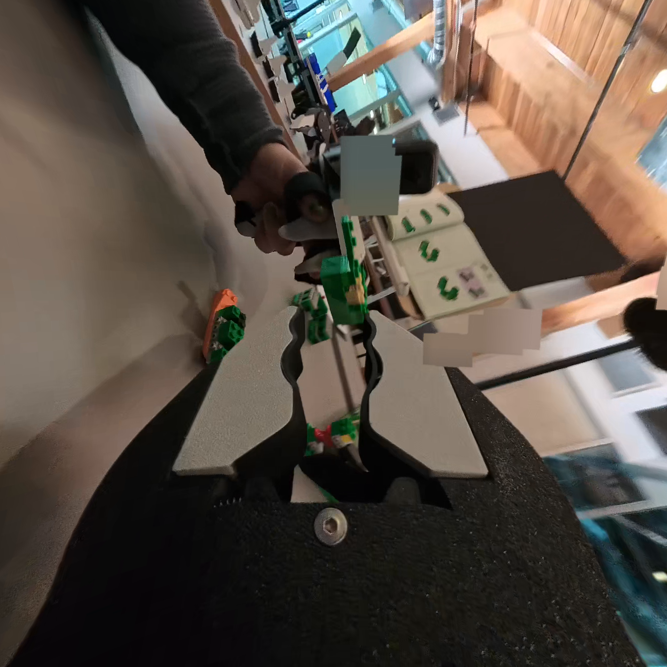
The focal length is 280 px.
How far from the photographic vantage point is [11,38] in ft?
0.470

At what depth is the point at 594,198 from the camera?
11.006 ft

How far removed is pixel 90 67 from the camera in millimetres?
188

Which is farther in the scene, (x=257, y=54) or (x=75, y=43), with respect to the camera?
(x=257, y=54)

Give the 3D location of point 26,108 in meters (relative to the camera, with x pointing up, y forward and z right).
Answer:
(0.111, 0.139, -0.152)

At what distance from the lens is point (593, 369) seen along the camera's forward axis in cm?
315.6

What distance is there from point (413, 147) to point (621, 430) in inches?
163.99

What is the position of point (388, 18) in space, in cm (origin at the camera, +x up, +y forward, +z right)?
(538.6, 478.6, 94.8)

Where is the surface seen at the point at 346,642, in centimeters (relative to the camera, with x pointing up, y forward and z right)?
(-4.2, 3.8, 0.2)

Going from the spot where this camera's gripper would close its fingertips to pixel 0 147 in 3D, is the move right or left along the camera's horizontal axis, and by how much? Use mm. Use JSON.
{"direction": "left", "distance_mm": 146}

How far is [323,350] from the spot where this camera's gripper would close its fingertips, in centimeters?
32.7

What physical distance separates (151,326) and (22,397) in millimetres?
69

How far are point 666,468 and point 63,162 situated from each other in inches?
159.75

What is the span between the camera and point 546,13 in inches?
122.47

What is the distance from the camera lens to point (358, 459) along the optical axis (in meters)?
0.277

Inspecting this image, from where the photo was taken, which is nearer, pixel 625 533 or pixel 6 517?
pixel 6 517

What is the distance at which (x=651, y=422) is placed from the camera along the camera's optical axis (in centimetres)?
277.1

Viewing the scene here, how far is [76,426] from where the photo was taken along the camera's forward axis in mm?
114

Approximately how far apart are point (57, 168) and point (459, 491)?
22.1 centimetres

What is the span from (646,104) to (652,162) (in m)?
1.395

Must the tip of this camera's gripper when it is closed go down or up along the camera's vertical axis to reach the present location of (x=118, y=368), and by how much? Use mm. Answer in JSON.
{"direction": "down", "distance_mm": 27}

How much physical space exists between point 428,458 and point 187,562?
50 millimetres

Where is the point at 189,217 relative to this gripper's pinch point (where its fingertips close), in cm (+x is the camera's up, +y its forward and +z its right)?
(8.9, 9.6, -12.3)

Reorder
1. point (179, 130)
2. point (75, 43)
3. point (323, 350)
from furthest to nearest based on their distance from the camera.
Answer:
point (323, 350) > point (179, 130) > point (75, 43)

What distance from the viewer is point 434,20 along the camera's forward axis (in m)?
3.840

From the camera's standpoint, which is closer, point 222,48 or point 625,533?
point 222,48

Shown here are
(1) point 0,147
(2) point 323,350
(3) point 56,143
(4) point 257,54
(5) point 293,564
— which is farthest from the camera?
(4) point 257,54
